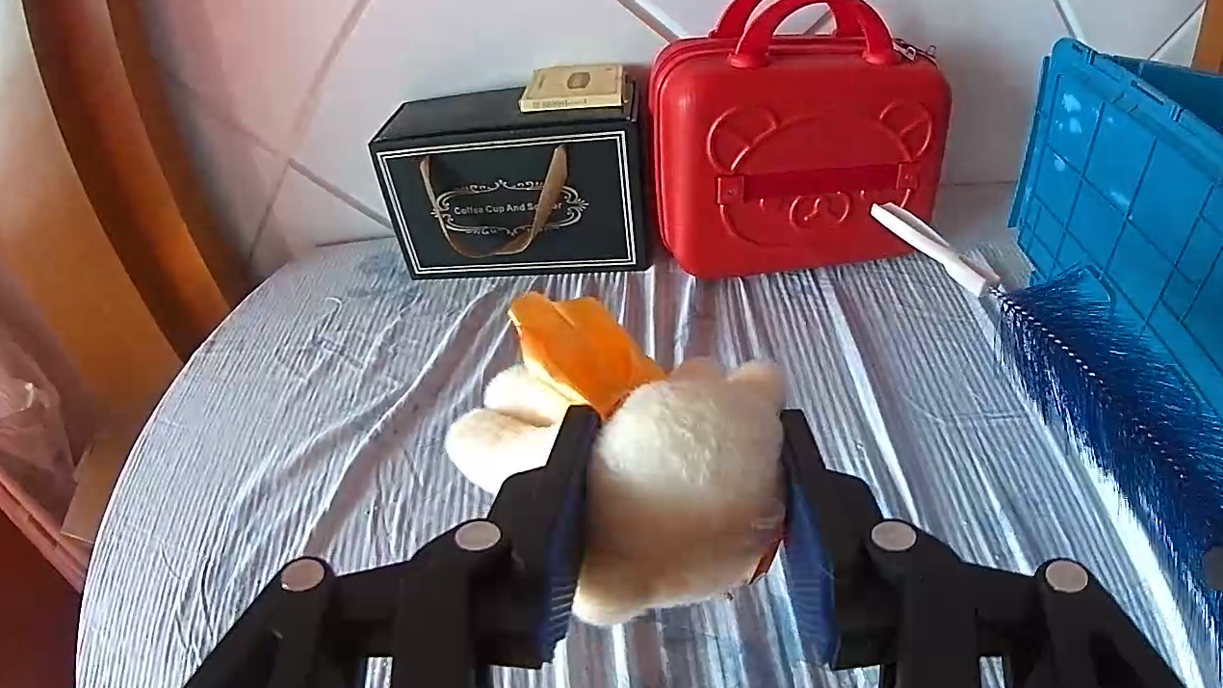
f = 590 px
- Suppose a caption reads 'the brush at (1164, 445) appears on the right side of the plush toy at (683, 485)'. Is the caption correct?
- Yes.
- If the gripper drifted off the brush at (1164, 445) and ended up over the plush toy at (683, 485), which way did it drift, left or right?
- Left.
